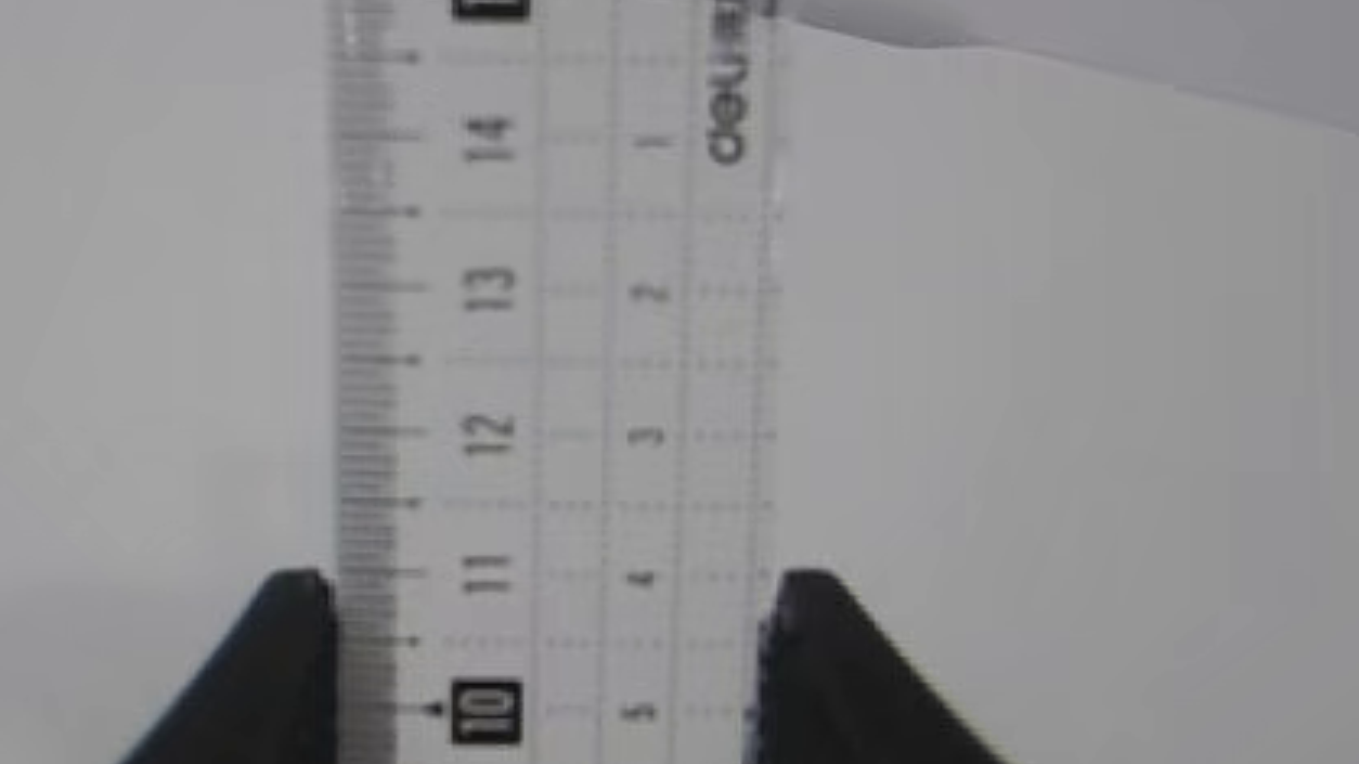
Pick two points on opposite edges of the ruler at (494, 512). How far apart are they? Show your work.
Real size ≈ 3.1 cm
Opposite edges: (339, 512), (768, 512)
Size in pixels = 768 − 339 = 429 px
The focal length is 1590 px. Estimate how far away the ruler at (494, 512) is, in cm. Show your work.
Distance from the camera = focal length × real size ÷ size in pixels = 1590 × 3.1 ÷ 429 = 11.5 cm
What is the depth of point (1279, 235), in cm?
67.2
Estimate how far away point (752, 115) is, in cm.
10.9
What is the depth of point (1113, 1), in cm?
75.8
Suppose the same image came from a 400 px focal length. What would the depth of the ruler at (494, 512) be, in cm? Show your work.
Distance from the camera = focal length × real size ÷ size in pixels = 400 × 3.1 ÷ 429 = 2.9 cm
